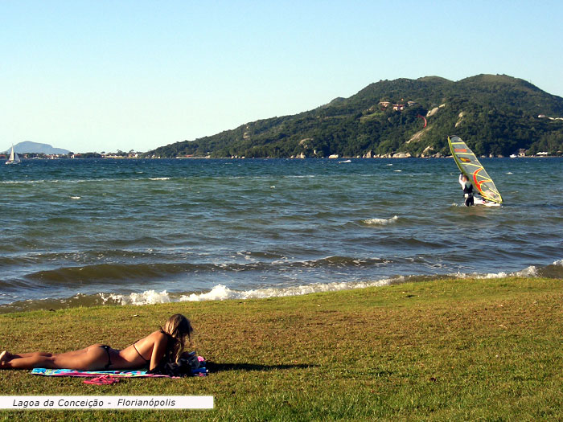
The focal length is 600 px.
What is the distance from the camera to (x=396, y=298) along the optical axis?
40.5ft

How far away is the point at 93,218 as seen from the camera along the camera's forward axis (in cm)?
2783

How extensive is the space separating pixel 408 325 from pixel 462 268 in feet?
28.4

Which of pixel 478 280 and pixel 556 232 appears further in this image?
pixel 556 232

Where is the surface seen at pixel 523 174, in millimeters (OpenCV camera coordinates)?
(30981, -4743, 77500)

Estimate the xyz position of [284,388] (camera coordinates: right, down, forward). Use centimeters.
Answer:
(3, 188, 641)

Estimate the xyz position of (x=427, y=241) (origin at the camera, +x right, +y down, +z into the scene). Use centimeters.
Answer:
(537, 112, 2225)

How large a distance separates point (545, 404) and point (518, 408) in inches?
12.0

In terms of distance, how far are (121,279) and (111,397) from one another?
33.3 ft

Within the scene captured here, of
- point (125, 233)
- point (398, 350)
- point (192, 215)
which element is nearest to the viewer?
point (398, 350)

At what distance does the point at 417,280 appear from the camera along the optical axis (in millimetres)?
15562

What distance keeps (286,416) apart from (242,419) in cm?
41

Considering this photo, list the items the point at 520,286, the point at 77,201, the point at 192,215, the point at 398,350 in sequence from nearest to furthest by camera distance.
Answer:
the point at 398,350
the point at 520,286
the point at 192,215
the point at 77,201

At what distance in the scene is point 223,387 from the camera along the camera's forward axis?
6418mm

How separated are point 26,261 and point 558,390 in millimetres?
15076

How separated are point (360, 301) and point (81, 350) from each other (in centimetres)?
658

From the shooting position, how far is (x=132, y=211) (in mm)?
31641

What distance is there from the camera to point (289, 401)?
5.97 meters

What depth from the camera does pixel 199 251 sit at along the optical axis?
64.0ft

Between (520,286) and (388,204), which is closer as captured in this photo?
(520,286)

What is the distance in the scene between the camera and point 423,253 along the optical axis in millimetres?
19844

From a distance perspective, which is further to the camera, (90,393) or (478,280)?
(478,280)

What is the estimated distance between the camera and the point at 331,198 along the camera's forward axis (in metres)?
40.8
